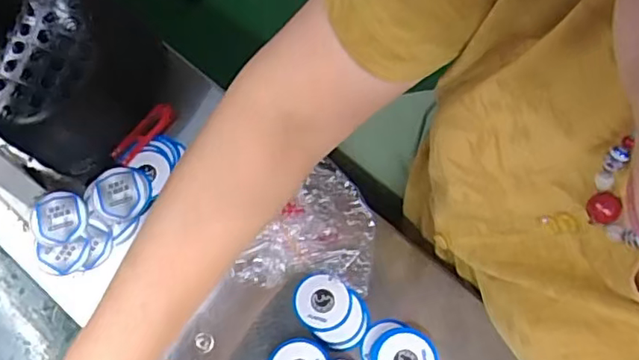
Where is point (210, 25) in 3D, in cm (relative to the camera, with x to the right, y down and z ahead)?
(-33.5, -47.6, 177.4)

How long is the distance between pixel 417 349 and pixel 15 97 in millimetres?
373

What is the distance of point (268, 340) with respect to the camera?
48.0 centimetres

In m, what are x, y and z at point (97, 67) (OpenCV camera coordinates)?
(-0.184, -0.093, 0.476)

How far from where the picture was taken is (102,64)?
1.605ft

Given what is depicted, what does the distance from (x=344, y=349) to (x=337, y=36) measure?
271 mm

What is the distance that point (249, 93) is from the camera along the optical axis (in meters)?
0.361

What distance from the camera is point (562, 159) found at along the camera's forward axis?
30.1cm

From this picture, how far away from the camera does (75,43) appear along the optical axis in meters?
0.462

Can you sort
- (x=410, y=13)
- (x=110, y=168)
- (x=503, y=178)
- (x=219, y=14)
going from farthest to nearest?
(x=219, y=14) > (x=110, y=168) > (x=503, y=178) > (x=410, y=13)

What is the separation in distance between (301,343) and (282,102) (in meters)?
0.206

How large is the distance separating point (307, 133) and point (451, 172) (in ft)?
0.316

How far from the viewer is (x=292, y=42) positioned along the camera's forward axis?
350mm

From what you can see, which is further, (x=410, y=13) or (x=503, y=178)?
(x=503, y=178)

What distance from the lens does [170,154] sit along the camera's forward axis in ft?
1.754

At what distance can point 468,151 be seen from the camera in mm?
349

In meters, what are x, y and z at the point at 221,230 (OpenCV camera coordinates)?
(-0.063, 0.032, 0.366)

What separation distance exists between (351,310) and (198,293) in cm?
16.2

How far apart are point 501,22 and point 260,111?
0.492 feet

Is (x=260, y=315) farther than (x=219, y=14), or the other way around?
(x=219, y=14)

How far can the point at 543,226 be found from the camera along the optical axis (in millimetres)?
340

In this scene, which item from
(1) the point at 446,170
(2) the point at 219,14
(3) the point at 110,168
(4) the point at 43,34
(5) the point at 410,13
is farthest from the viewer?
(2) the point at 219,14
